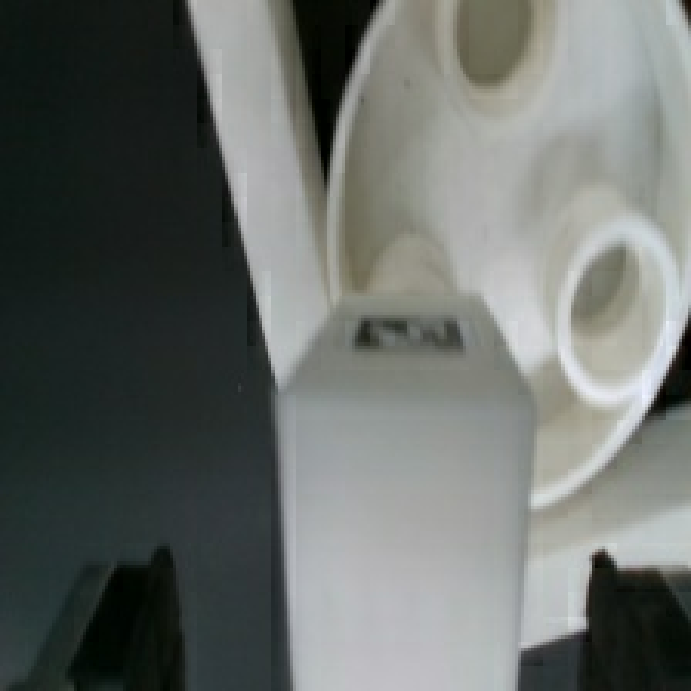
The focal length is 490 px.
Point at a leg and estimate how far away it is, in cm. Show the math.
Position in the image: (411, 433)
Edge pixels: (282, 493), (525, 493)
Size in the image = 525 - 282 = 243 px
Real size ≈ 3.5 cm
Depth = focal length · real size / size in the image = 490 · 3.5 / 243 = 7.1 cm
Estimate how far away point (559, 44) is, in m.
0.139
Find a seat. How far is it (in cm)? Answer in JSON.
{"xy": [433, 155], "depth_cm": 15.2}
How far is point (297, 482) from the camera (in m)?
0.071
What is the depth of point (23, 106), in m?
0.165
